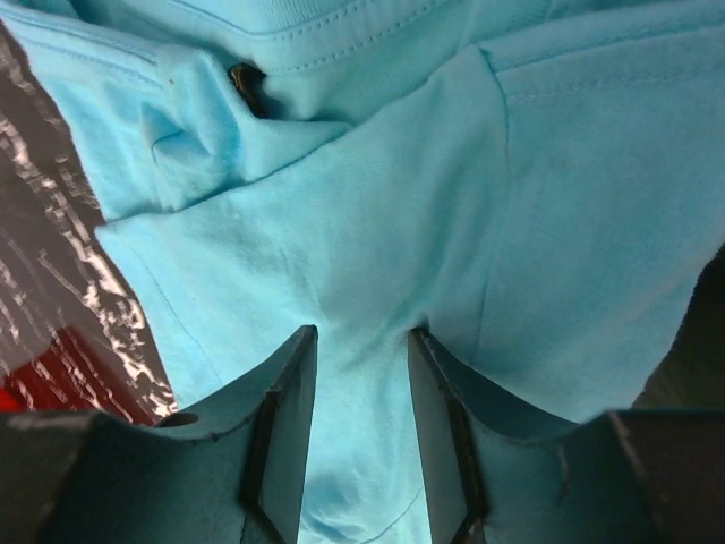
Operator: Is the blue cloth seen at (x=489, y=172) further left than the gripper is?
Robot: no
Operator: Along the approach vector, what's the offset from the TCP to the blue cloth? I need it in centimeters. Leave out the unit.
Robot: 1.2
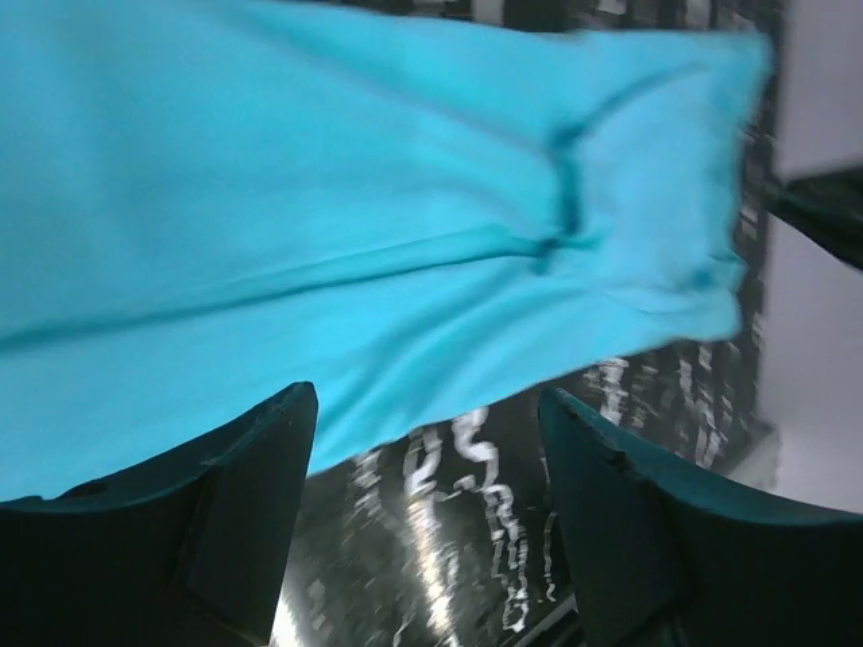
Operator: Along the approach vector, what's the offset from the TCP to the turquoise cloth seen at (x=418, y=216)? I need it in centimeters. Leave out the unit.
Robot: 12.9
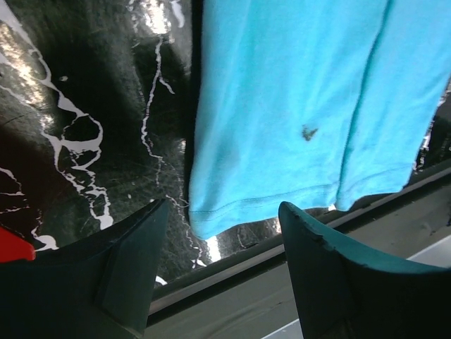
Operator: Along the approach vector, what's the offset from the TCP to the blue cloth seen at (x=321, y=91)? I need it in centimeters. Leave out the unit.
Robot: 7.4
